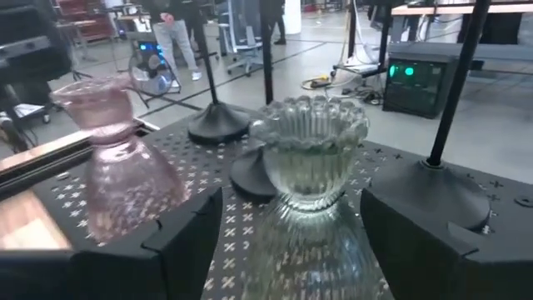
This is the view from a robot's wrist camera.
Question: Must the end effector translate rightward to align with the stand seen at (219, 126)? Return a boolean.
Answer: False

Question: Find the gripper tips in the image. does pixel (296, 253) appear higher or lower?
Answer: Lower

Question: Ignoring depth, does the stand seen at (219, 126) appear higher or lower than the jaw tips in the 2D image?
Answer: Higher

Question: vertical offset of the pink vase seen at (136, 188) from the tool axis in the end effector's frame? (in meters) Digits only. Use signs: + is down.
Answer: 0.023

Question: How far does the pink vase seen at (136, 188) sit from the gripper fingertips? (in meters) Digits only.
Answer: 0.105

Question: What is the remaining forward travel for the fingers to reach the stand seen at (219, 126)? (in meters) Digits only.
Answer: 0.162

